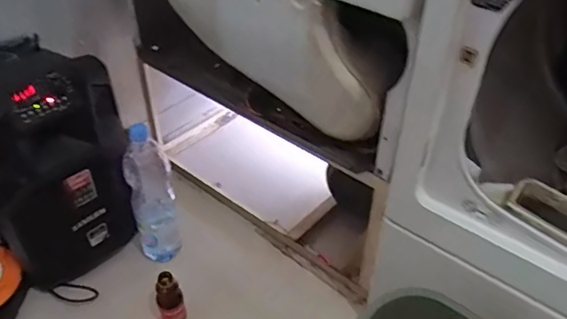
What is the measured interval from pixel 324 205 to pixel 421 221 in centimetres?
54.8

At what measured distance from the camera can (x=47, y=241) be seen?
109.3 cm

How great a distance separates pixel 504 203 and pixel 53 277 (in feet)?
3.151

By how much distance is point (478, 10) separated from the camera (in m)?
0.581

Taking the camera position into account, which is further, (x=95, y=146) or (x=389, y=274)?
(x=95, y=146)

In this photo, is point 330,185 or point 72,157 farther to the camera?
point 330,185

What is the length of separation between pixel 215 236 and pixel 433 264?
0.572 meters

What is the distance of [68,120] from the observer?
1.025 m

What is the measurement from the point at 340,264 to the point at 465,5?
802mm

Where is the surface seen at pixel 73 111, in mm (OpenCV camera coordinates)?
(-425, -97, 1029)

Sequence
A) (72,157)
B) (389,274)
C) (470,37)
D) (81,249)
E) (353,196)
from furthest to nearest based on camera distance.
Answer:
(353,196) > (81,249) > (72,157) > (389,274) > (470,37)

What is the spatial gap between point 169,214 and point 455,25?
0.831 metres

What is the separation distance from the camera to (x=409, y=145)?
2.467ft

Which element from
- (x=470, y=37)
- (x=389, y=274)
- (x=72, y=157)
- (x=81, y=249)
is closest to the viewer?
(x=470, y=37)

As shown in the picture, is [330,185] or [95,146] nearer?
[95,146]

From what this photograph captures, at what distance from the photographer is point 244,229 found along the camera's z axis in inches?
50.77

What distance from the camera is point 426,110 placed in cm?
69.5

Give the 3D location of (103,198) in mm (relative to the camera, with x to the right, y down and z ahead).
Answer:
(-397, 87, 1121)

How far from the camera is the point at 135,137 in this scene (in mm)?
1062

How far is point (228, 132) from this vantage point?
1679 mm

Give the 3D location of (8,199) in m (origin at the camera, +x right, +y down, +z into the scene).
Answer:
(-0.539, 0.078, 0.998)

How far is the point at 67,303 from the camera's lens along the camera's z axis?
1.121m

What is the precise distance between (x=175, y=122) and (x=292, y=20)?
1.021 metres
